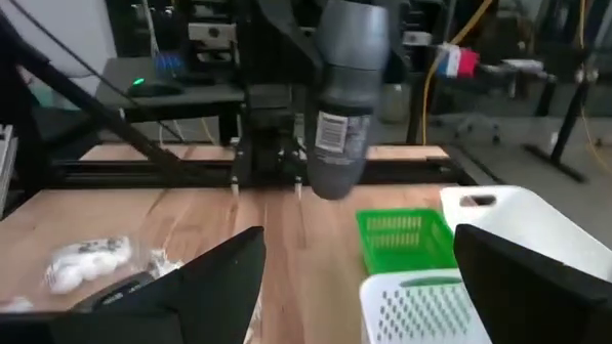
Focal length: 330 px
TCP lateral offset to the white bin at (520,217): 10 inches right
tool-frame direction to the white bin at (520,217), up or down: down
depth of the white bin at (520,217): 19 inches
